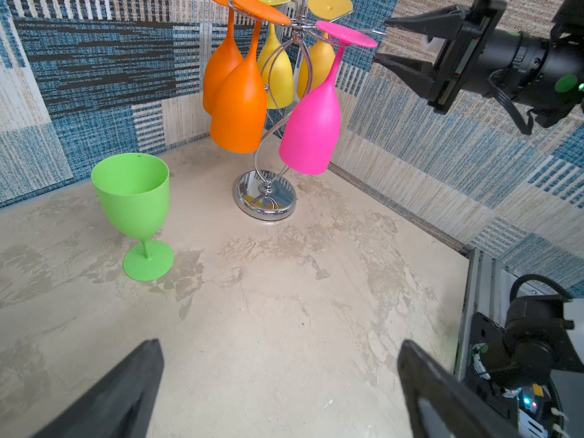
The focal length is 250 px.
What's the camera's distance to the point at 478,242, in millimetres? 677
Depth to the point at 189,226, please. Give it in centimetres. 47.8
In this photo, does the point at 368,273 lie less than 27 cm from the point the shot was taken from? No.
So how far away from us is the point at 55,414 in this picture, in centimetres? 26.4
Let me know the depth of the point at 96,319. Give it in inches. 13.1
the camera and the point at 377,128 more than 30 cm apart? Yes.
